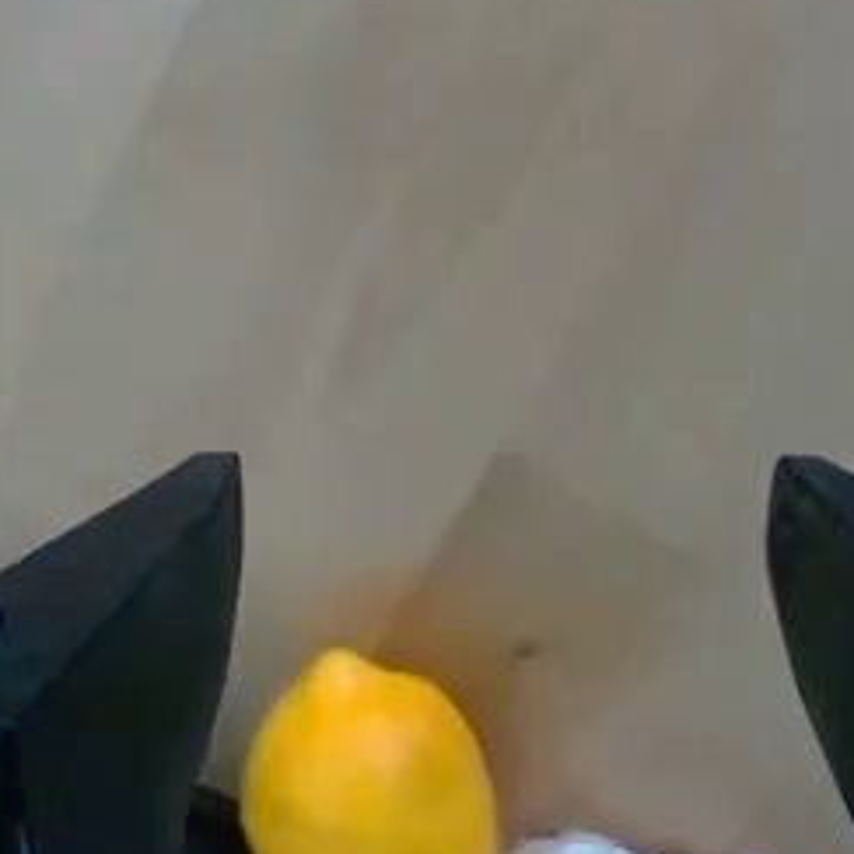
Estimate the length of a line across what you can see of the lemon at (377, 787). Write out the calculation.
Real size ~ 5.3 cm
Edges: (243, 787), (488, 787)
Apparent size = 488 - 243 = 245 px
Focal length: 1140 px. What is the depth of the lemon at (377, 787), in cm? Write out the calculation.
Distance from the camera = focal length * real size / apparent size = 1140 * 5.3 / 245 = 24.7 cm
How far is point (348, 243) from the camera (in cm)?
23.2
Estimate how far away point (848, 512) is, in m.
0.090
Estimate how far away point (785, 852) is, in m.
0.276
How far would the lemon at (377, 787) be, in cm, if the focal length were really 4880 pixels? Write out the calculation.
Distance from the camera = focal length * real size / apparent size = 4880 * 5.3 / 245 = 105.6 cm
